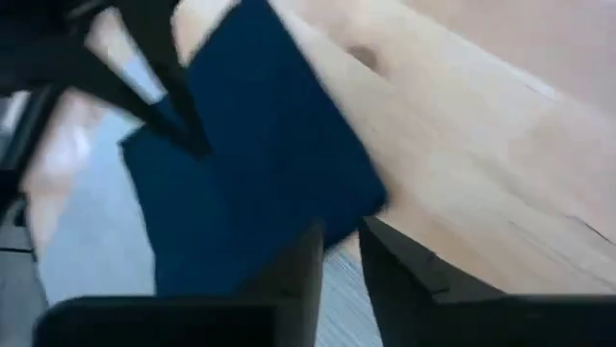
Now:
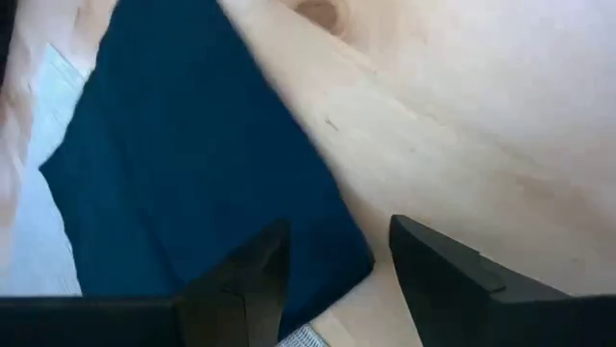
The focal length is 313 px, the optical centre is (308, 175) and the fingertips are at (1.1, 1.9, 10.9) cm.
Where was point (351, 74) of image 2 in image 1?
[383, 95]
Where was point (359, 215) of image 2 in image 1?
[381, 175]
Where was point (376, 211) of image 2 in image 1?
[392, 172]
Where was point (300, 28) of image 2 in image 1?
[351, 63]
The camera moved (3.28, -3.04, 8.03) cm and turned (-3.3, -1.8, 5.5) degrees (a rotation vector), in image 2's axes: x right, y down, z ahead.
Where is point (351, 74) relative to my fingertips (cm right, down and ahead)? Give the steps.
Match in image 1: (383, 95)
Lens distortion: small
With the camera's turn undone = (383, 95) rotated by (3.3, 1.8, -5.5) degrees = (386, 67)
Shift in x = 386 - 351 = 35 px
Pixels from centre = 386 - 308 = 78 px
Depth = (focal length · move right - pixels from centre · move ahead) / shift = (313 · 3.28 - 78 · 8.03) / 35 = (1026.64 - 626.34) / 35 = 400.3 / 35 = 11.4 cm
Right of the camera = (x - centre x) · depth / focal length = (351 - 308) · 11.4 / 313 = 1.6 cm
Down from the camera = (y - centre y) · depth / focal length = (74 - 175) · 11.4 / 313 = -3.7 cm
Offset = (right, down, depth) - fingertips = (1.6, -3.7, 11.4) - (1.1, 1.9, 10.9) = (0.5, -5.6, 0.5) cm
Between the fingers? no
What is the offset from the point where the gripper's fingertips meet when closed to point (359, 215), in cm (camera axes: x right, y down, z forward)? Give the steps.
Match in image 1: (381, 175)
Lens distortion: small
With the camera's turn undone = (381, 175) rotated by (3.3, 1.8, -5.5) degrees = (390, 149)
Shift in y = 149 - 215 = -66 px
Pixels from centre = 149 - 175 = -26 px
Depth = (focal length · move down - pixels from centre · move ahead) / shift = (313 · (-3.04) - (-26) · 8.03) / (-66) = (-951.52 - (-208.78)) / (-66) = -742.74 / (-66) = 11.3 cm
Right of the camera = (x - centre x) · depth / focal length = (359 - 308) · 11.3 / 313 = 1.8 cm
Down from the camera = (y - centre y) · depth / focal length = (215 - 175) · 11.3 / 313 = 1.4 cm
Offset = (right, down, depth) - fingertips = (1.8, 1.4, 11.3) - (1.1, 1.9, 10.9) = (0.7, -0.5, 0.4) cm
Between the fingers? maybe
